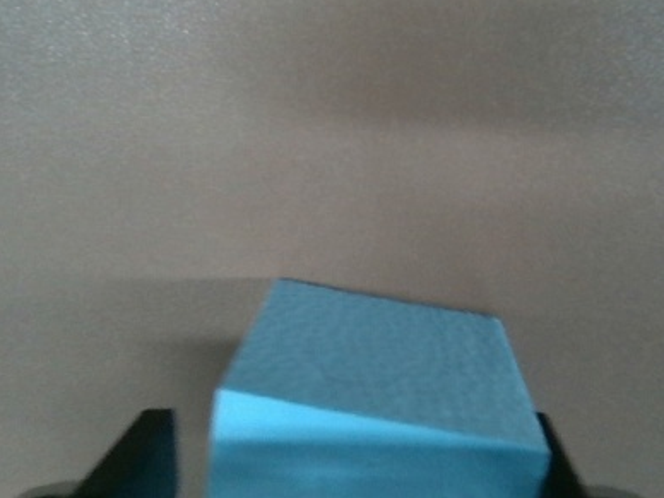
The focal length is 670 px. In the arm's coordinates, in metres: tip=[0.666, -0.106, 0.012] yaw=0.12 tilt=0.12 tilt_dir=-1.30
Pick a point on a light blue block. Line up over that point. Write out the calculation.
Light blue block: pixel (377, 468)
Where the gripper would land: (343, 456)
Error right in the picture ≈ 0.009 m
Error up in the picture ≈ 0.024 m
Picture right, in the arm's axes = (cos(yaw), sin(yaw)) = (cos(0.12), sin(0.12)) = (0.993, 0.120)
Picture up, in the arm's axes = (-sin(yaw), cos(yaw)) = (-0.120, 0.993)
Move = error right × picture right + error up × picture up = 0.009 × (0.993, 0.120) + 0.024 × (-0.120, 0.993) = (0.006, 0.025) m
New position = tip + move = (0.666, -0.106) + (0.006, 0.025) = (0.672, -0.081) m
Distance to move = √(0.006² + 0.025²) = 0.026 m
Lined up before moving (within 0.02 m)? 0.026 ≥ 0.02, so no
